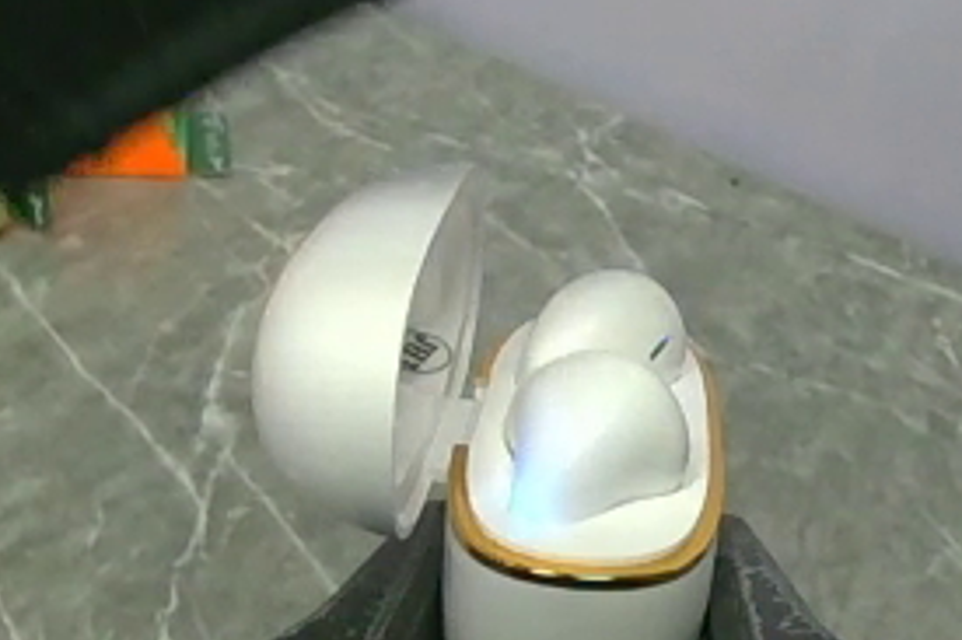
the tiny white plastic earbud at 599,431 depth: 108 mm
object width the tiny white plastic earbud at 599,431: 14 mm
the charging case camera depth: 105 mm
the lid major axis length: 31 mm
